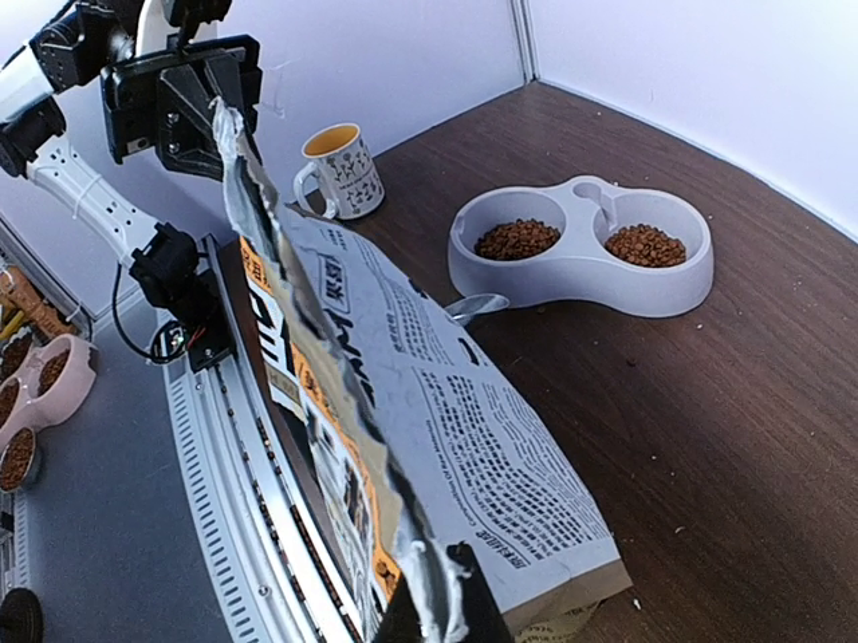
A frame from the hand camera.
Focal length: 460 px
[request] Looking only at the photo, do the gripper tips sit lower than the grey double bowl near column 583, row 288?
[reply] Yes.
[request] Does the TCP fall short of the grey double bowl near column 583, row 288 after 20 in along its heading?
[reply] No.
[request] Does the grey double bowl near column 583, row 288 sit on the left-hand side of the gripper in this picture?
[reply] No.
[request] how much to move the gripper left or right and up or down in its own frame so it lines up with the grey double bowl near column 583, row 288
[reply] 5.9 in right / 2.6 in down.
